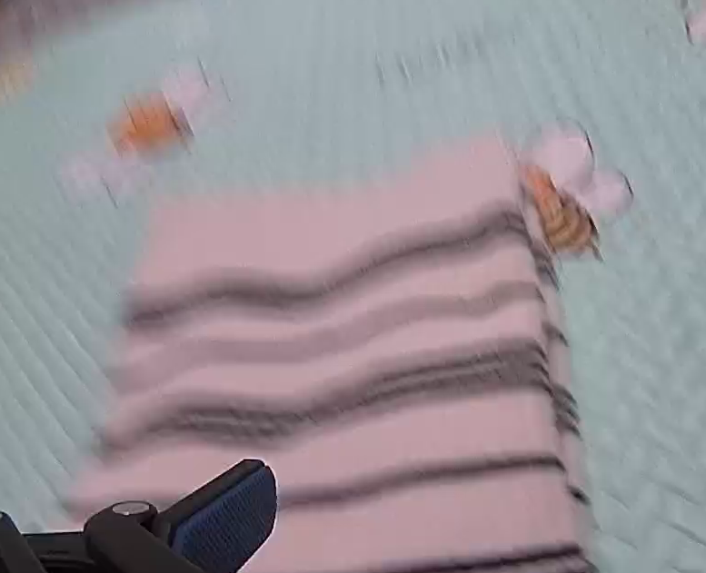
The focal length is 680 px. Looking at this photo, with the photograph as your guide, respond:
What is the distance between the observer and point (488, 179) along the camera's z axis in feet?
1.134

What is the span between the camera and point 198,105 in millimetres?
581

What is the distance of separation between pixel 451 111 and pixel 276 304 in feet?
0.707

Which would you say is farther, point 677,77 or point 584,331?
point 677,77

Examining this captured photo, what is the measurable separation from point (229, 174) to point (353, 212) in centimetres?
16.0

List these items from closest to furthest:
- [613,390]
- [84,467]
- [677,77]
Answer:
[613,390] < [84,467] < [677,77]

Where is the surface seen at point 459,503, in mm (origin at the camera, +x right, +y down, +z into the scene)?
(38, 82, 246)

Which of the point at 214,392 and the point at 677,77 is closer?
the point at 214,392

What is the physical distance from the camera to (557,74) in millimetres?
478

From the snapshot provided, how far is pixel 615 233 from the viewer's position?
1.180 feet

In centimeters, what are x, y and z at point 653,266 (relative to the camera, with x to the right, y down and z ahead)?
(16.0, -1.2, 33.8)

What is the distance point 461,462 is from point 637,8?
457 mm

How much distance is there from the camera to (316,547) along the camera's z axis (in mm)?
248

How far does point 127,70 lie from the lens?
0.684m

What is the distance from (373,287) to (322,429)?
0.079 meters

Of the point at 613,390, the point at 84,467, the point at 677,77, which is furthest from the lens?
the point at 677,77

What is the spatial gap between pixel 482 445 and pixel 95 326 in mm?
278

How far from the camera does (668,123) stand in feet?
1.352

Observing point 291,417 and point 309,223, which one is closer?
point 291,417

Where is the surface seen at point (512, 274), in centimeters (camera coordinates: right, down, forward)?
(7.2, -0.5, 30.0)

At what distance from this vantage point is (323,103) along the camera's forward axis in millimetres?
528

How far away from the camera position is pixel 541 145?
426 millimetres

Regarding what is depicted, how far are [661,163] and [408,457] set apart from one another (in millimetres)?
256
